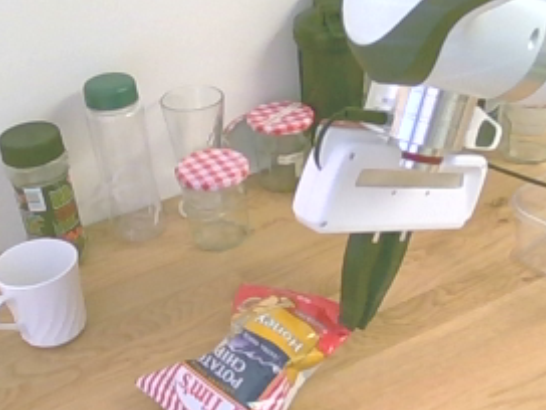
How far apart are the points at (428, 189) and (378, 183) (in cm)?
6.3
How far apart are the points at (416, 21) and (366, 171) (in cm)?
17.1
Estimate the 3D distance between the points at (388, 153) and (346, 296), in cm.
13.9
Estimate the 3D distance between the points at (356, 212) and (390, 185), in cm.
3.9
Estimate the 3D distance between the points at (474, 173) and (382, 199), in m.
0.112
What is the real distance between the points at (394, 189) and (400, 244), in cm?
6.3
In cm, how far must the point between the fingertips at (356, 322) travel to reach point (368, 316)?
1.2
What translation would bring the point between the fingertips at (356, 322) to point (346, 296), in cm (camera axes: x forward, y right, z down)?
-2.0, -1.1, -2.4
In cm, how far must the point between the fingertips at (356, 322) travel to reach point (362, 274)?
6.0
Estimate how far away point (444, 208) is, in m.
0.697
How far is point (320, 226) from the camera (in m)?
0.611
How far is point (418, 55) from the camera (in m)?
0.478
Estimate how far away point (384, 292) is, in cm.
70.6
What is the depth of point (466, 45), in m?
0.483
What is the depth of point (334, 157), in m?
0.593
